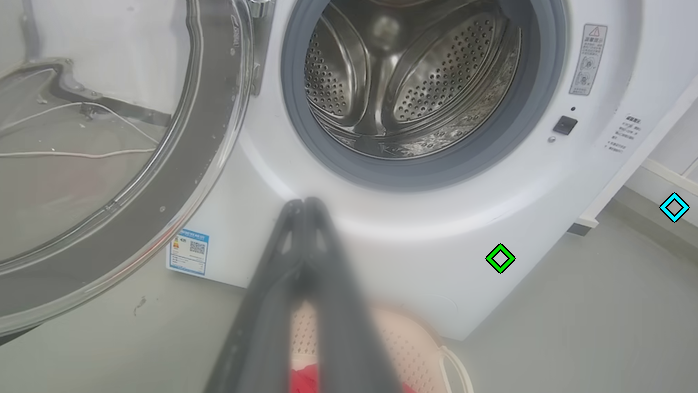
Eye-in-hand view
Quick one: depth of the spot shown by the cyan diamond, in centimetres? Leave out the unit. 157.7
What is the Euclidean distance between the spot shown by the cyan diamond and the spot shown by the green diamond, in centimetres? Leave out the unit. 152.8
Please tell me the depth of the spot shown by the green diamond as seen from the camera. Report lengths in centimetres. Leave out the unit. 59.2
